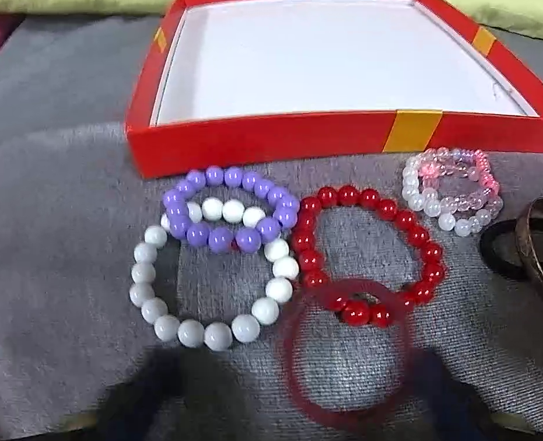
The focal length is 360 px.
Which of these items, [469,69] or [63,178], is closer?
[63,178]

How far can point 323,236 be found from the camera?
14.7cm

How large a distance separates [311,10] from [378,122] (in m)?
0.22

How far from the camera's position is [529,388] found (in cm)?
9.9

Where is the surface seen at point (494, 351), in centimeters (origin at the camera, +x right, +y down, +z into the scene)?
(8.5, 4.8, 11.0)

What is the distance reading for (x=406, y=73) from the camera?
22.8 centimetres

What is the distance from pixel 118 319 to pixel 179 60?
204 mm

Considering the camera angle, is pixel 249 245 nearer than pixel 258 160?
Yes

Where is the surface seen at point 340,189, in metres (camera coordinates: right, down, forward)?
(0.030, -0.014, 0.154)

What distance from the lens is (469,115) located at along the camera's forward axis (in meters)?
0.16

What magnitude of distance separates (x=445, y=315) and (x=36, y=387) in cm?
16.3

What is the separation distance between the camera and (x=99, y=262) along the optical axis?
0.467ft

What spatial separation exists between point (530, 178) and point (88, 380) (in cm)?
24.1

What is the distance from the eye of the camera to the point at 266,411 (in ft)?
0.34

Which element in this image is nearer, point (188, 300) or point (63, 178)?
point (188, 300)

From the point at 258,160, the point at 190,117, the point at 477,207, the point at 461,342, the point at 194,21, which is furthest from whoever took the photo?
the point at 194,21

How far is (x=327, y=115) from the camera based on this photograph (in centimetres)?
15.4

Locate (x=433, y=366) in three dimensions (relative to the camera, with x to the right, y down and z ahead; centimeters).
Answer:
(4.8, 4.3, 9.2)

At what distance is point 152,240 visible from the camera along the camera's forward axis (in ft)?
0.47

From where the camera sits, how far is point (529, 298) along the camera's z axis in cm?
12.3

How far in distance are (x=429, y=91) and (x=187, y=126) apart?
0.529 feet

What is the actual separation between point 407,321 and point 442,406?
0.148 ft

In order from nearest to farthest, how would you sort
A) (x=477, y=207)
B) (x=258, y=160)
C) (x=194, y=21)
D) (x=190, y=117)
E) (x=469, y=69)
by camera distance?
(x=477, y=207)
(x=258, y=160)
(x=190, y=117)
(x=469, y=69)
(x=194, y=21)
